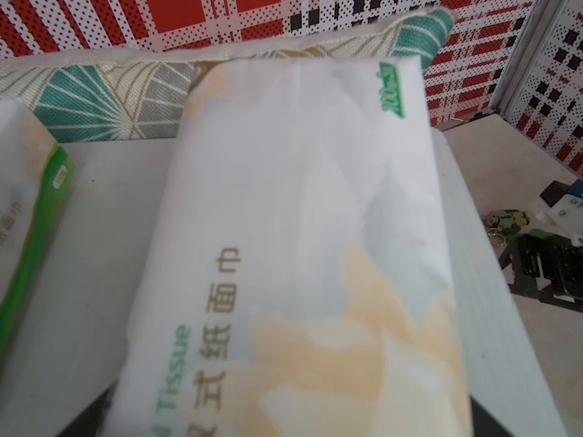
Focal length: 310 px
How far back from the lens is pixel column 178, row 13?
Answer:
40.2 cm.
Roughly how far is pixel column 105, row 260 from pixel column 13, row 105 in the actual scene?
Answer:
8.5 cm.
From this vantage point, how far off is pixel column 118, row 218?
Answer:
17.0 cm.
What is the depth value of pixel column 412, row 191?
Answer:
7.6 cm.
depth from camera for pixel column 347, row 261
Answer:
6.8 cm.
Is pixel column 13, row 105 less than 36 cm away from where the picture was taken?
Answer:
Yes.
